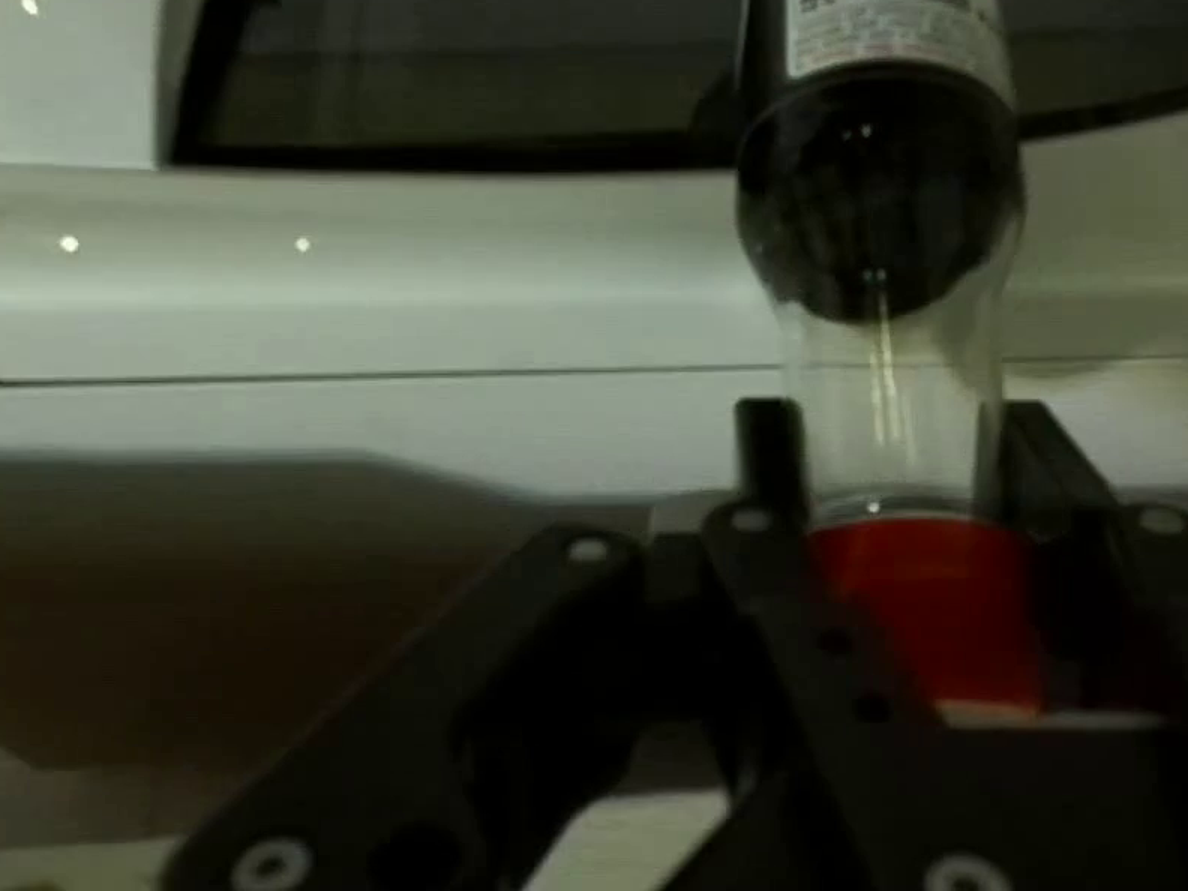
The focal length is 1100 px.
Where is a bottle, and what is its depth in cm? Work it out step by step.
Pixel: (881, 183)
Endpoints: (750, 262), (1009, 255)
Size in the image = √((1009 − 750)² + (262 − 255)²) = 259 px
Actual size ≈ 3.9 cm
Depth = focal length × actual size ÷ size in the image = 1100 × 3.9 ÷ 259 = 16.6 cm
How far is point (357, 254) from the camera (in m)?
0.188
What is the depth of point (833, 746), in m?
0.084
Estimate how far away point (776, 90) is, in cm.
17.1
